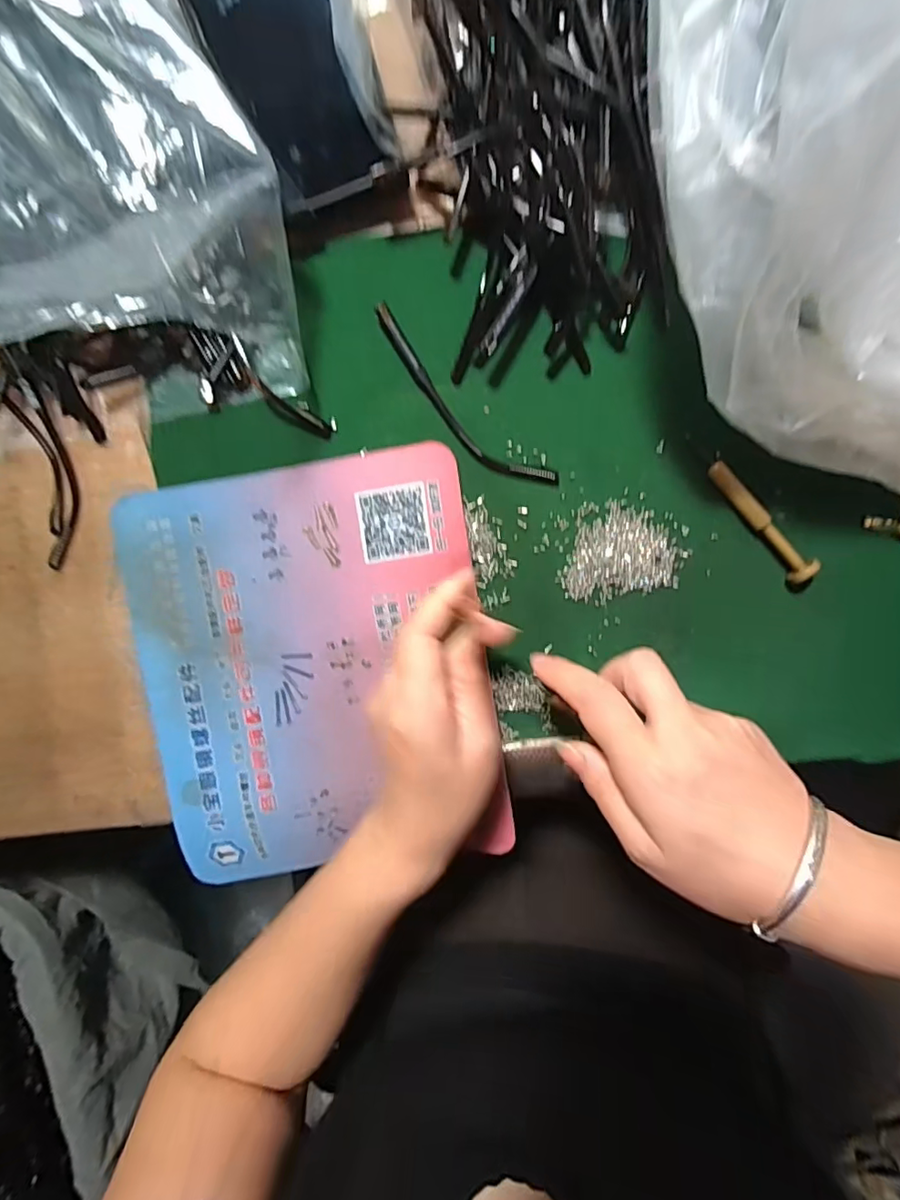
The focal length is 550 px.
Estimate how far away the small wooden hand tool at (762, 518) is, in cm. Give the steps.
Edges: (707, 471), (811, 581)
True size across the line of sight ≈ 8.0 cm
Apparent size = sqrt((811 - 707)^2 + (581 - 471)^2) = 151 px
Distance from the camera = focal length * true size / apparent size = 550 * 8.0 / 151 = 29.1 cm
